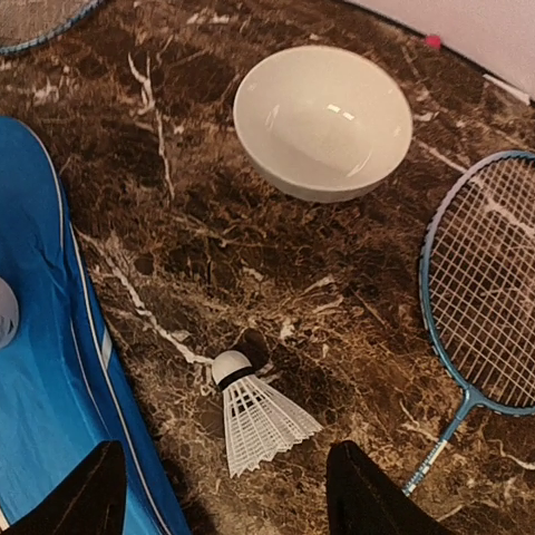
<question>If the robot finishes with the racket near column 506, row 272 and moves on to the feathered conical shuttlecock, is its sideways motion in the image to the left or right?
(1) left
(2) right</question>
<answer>1</answer>
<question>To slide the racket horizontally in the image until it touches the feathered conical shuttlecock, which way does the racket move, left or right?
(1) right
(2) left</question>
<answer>2</answer>
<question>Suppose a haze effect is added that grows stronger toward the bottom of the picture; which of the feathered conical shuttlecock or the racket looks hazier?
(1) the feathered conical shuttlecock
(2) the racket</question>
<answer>1</answer>
